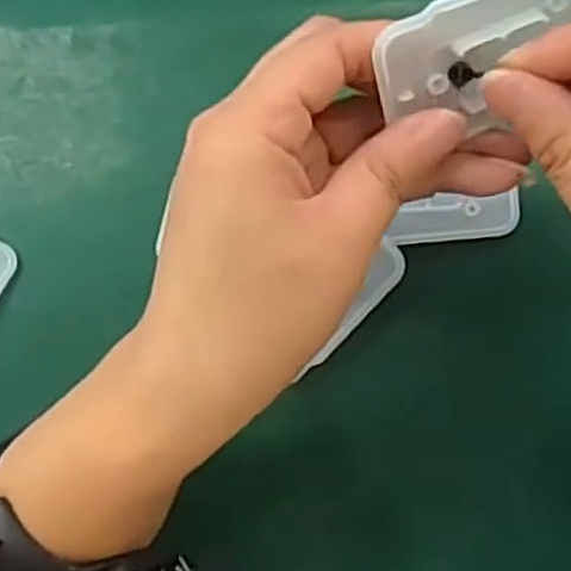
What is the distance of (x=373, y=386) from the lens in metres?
0.33

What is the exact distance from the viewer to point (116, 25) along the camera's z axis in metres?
0.35

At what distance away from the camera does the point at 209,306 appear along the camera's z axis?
20.9cm

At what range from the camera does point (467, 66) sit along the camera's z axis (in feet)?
0.77

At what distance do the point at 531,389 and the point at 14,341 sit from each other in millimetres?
204

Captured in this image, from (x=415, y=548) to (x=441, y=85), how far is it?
0.584 ft

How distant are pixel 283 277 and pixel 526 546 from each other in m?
0.17

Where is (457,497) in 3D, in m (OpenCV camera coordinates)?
(0.064, 0.080, 0.327)

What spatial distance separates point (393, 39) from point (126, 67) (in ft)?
0.51

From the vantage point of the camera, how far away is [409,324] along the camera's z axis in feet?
1.09

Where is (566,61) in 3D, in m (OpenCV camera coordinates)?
(0.071, -0.057, 0.217)

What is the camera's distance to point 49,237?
0.34 m

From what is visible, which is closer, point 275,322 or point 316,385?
point 275,322

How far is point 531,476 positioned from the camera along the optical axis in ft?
1.06

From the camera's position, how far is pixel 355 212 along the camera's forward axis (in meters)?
0.22

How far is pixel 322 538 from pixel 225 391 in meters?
0.13

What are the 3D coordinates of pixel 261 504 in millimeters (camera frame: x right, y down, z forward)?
(-9, 81, 319)

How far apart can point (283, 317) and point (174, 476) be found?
0.05m

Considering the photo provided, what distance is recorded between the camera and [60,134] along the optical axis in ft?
1.14

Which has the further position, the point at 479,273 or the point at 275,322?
the point at 479,273
